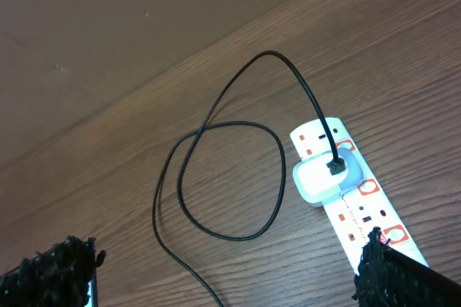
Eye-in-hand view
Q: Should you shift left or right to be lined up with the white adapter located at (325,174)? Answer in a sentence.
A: To line up with the white adapter located at (325,174), the gripper must shift right.
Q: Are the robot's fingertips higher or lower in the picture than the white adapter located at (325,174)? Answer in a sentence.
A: In the picture, the robot's fingertips appear lower than the white adapter located at (325,174).
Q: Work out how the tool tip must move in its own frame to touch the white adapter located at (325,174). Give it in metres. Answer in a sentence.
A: The TCP reaches the white adapter located at (325,174) after a tool-frame translation of 0.101 metres to the right, 0.072 metres down and 0.185 metres forward.
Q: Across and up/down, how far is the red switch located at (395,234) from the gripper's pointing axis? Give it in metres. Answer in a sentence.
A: The in-plane displacement from the gripper axis to the red switch located at (395,234) amounts to 0.167 metres to the right and 0.118 metres down.
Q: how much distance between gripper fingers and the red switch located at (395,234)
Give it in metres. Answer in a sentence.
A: The red switch located at (395,234) is located 0.252 metres from the end effector's fingertips.
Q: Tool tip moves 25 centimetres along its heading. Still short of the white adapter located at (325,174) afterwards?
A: no
